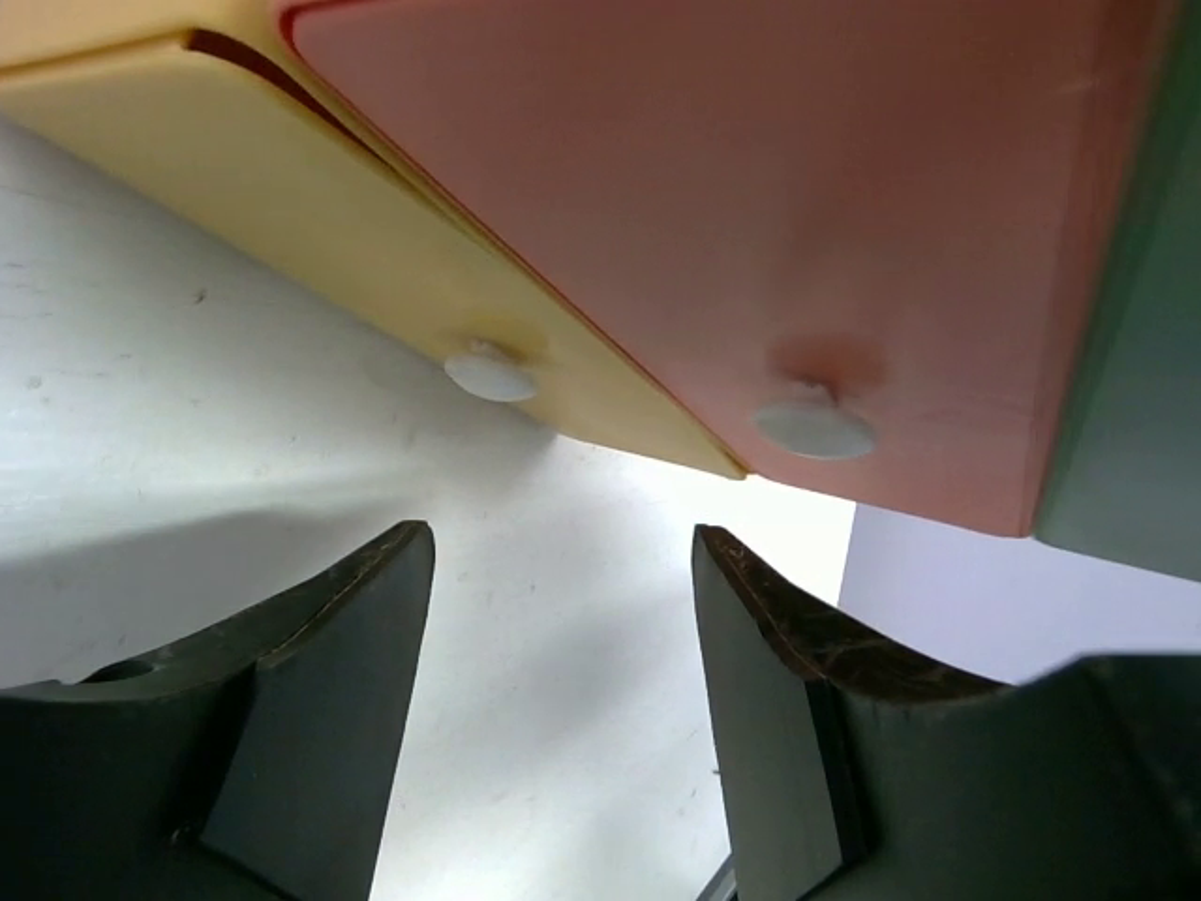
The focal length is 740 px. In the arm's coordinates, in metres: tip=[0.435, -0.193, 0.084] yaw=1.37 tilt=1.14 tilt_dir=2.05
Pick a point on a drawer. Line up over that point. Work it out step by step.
Drawer: at (856, 196)
Where the gripper would land: (330, 485)
Gap right in the picture: about -0.043 m, ignoring height (the point only appears right of the landing spot because of the viewpoint)
Gap up in the picture: about 0.063 m
Picture right, in the arm's axes = (cos(yaw), sin(yaw)) = (cos(1.37), sin(1.37)) = (0.199, 0.980)
Picture up, in the arm's axes = (-sin(yaw), cos(yaw)) = (-0.980, 0.199)
Move = gap right * picture right + gap up * picture up = -0.043 * (0.199, 0.980) + 0.063 * (-0.980, 0.199) = (-0.070, -0.030) m
Target = tip + move = (0.435, -0.193) + (-0.070, -0.030) = (0.365, -0.223) m
Length of the move = sqrt((-0.070)^2 + (-0.030)^2) = 0.076 m
Lined up before the move (within 0.02 m)? 0.076 >= 0.02, so no
